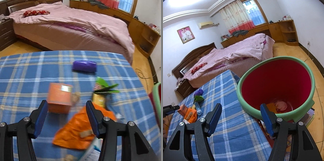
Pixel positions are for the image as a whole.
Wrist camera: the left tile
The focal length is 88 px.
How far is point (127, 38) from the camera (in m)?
0.601
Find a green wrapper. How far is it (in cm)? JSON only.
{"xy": [104, 87], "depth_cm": 18.7}
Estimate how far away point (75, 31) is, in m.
0.761
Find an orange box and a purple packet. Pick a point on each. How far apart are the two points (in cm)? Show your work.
Orange box: pixel (60, 98), depth ≈ 14.6 cm
Purple packet: pixel (84, 66), depth ≈ 25.1 cm
Difference across the image ≈ 9.3 cm
Depth difference = 25.1 - 14.6 = 10.5 cm
Straight-line distance = √(difference across the image² + depth difference²) = √(9.3² + 10.5²) = 14.0 cm
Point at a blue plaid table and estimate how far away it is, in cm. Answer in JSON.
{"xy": [19, 76], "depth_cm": 23.1}
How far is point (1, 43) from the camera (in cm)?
116.6
